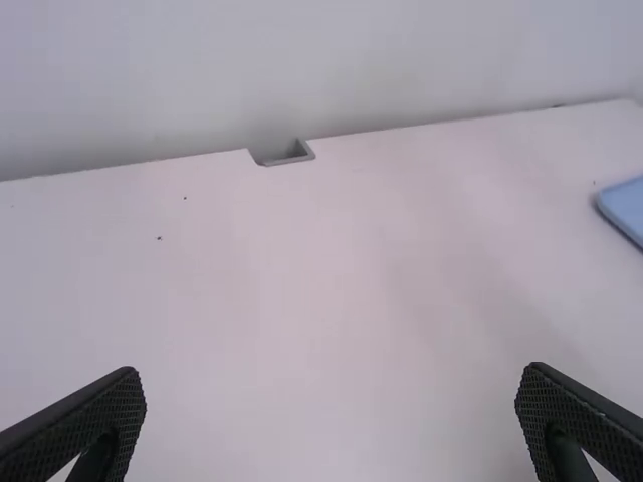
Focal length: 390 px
**Let me know whether the point at column 197, row 68 is farther from the camera than 20 centimetres. Answer yes or no.**
yes

**Can you measure the point at column 202, row 142 to the point at column 168, row 239 in centimetres? Reply in plain English.**
A string stretched from the point at column 202, row 142 to the point at column 168, row 239 would measure 13.1 centimetres.

**please estimate depth for the point at column 336, row 397
Give it in centimetres. Reply in plain English.**
The z-distance from the camera to the point at column 336, row 397 is 26.0 centimetres.

**how far away is the point at column 336, row 397 from the point at column 430, row 442
Give it in centimetres. Reply in plain English.**
distance from the point at column 430, row 442 to the point at column 336, row 397 is roughly 6.9 centimetres

**What is the depth value of the point at column 202, row 142 in centimetres? Reply in plain English.**
Relative to the camera, the point at column 202, row 142 sits at a depth of 39.2 centimetres.

**How much is the distance from the point at column 166, row 164 to the point at column 197, row 68 in centimetres? Reply in plain English.**
A straight line from the point at column 166, row 164 to the point at column 197, row 68 would be 8.9 centimetres long.

